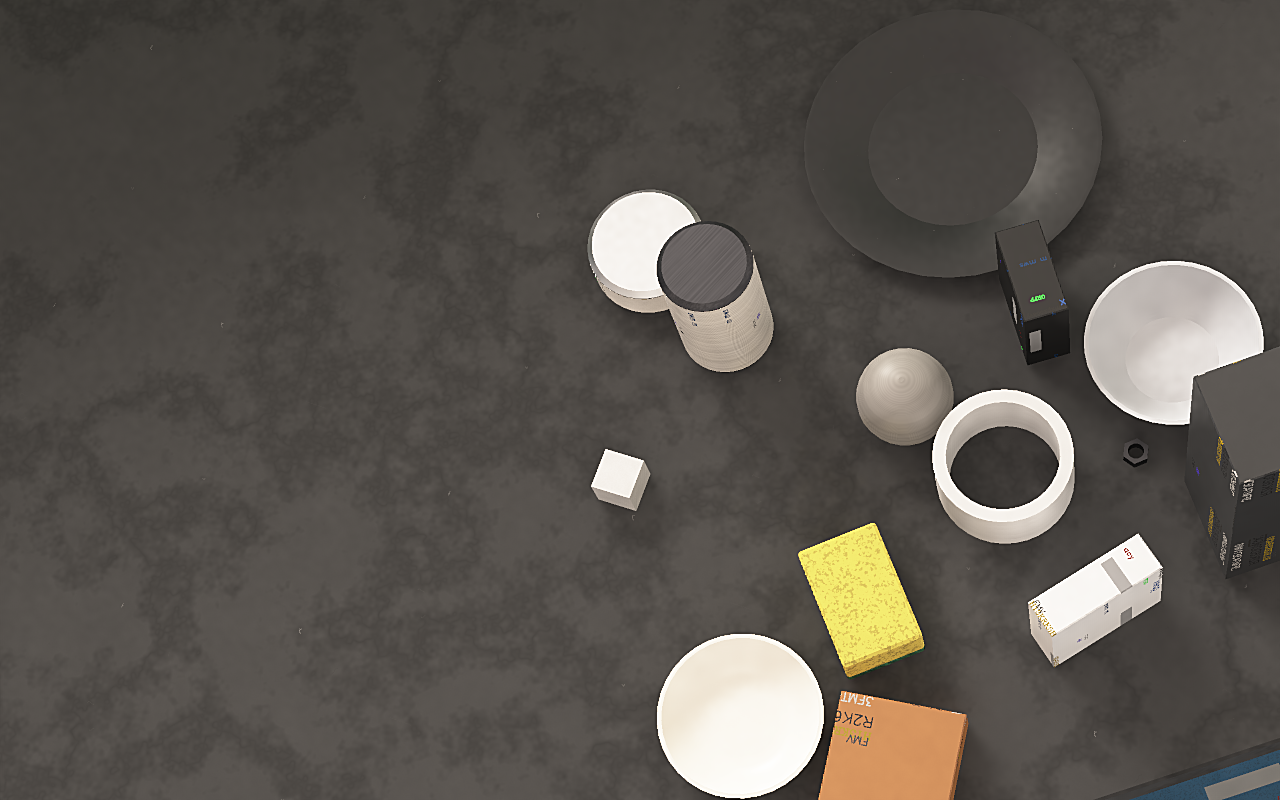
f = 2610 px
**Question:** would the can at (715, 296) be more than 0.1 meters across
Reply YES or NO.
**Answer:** NO

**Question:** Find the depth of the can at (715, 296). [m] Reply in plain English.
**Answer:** About 1.74 meters from the camera.

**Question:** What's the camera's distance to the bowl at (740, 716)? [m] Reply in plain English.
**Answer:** 1.76 meters.

